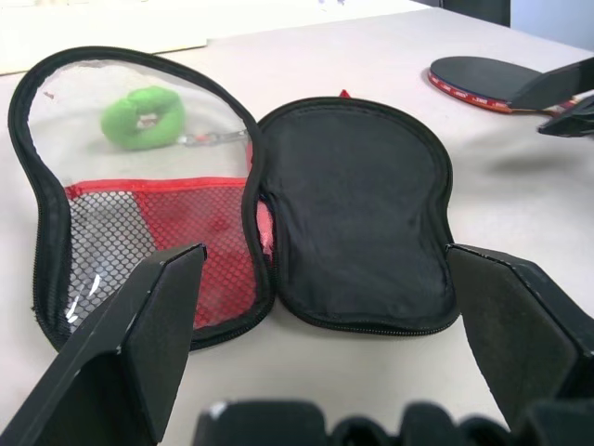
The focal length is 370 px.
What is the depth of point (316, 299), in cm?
19.4
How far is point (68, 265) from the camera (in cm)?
17.1
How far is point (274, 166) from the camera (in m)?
0.264
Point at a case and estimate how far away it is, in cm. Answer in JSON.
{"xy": [143, 158], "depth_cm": 25.1}
